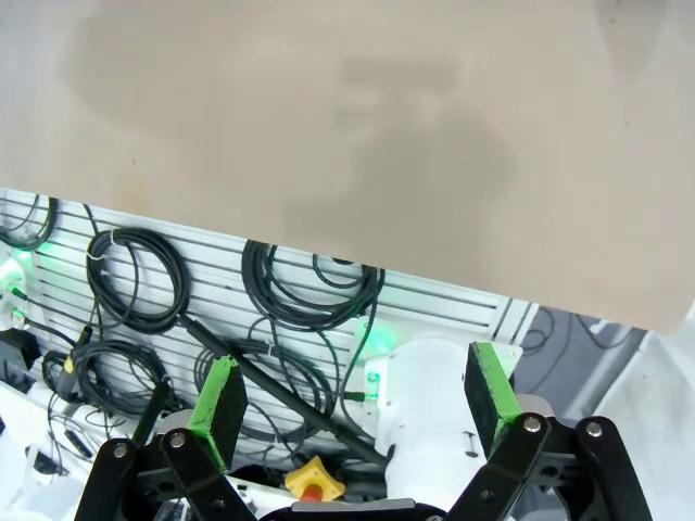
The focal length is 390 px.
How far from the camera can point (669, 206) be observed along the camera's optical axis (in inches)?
10.95

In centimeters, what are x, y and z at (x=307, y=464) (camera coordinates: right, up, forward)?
(-7.4, -34.3, 63.9)

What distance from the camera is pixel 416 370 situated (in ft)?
1.61

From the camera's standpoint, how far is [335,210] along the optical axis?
0.32 m

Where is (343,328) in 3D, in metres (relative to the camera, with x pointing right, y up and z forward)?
(-0.008, -0.080, 0.543)

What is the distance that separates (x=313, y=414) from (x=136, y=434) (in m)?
0.28

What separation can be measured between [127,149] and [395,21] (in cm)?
25.3

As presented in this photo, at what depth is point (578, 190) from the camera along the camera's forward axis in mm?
287

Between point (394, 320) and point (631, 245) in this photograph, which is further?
point (394, 320)

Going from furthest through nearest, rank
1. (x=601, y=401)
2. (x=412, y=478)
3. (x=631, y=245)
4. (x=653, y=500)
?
(x=601, y=401) → (x=653, y=500) → (x=412, y=478) → (x=631, y=245)

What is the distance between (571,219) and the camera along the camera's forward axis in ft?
0.98

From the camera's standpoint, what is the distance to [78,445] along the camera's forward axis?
67.4 centimetres

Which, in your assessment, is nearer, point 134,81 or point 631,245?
point 134,81

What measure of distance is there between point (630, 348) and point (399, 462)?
1.49 m

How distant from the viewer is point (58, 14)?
24.5 centimetres

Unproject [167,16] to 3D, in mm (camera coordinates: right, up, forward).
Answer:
(-149, 208, 251)

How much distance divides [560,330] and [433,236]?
52.39 inches

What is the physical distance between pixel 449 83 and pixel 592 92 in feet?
0.40

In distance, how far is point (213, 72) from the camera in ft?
0.90

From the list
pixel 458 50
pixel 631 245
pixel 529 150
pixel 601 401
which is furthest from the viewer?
pixel 601 401

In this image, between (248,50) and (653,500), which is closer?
(248,50)

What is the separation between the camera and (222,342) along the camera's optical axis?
55.8 cm

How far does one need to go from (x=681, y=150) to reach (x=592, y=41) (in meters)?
0.13
